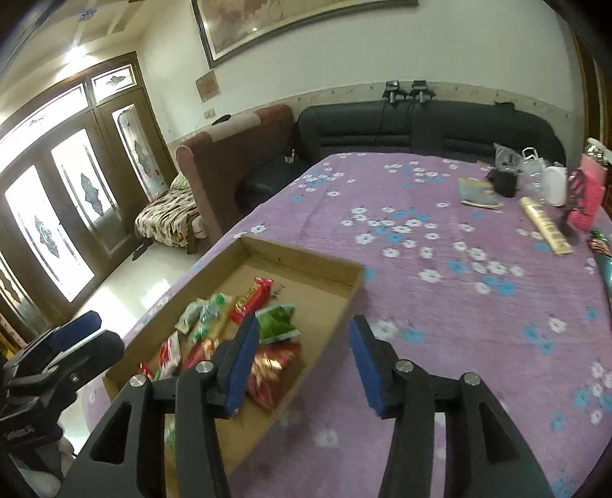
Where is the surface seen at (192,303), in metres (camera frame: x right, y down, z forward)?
(-0.150, 0.059, 0.286)

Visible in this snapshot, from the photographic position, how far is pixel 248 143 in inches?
52.83

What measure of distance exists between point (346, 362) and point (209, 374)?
0.545ft

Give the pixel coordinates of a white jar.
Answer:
(555, 186)

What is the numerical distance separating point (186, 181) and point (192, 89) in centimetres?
108.3

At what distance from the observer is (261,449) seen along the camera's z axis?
153 mm

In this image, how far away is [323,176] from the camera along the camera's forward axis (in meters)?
0.549

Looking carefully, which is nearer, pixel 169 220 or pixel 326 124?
pixel 326 124

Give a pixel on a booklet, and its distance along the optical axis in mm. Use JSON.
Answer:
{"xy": [478, 192], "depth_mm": 359}

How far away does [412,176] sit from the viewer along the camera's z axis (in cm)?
47.0

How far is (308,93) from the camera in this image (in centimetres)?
147.9

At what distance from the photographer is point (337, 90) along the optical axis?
4.507 feet

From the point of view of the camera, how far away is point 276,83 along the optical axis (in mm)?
1521

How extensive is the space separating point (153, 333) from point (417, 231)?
0.399 m

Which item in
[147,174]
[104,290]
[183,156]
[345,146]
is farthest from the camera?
[147,174]

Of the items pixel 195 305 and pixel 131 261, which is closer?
pixel 195 305

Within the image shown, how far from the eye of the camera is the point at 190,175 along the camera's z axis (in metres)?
1.169

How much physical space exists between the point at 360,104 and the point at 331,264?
1425 mm

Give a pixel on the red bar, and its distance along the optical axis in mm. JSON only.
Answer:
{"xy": [251, 299], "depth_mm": 271}

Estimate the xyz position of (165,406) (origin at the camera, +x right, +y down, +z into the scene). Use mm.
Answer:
(-50, 53, 62)

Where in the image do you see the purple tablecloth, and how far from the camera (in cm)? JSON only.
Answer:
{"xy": [440, 287], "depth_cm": 24.1}

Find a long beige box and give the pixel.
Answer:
[545,230]

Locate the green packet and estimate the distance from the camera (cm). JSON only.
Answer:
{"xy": [277, 324], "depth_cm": 21.8}
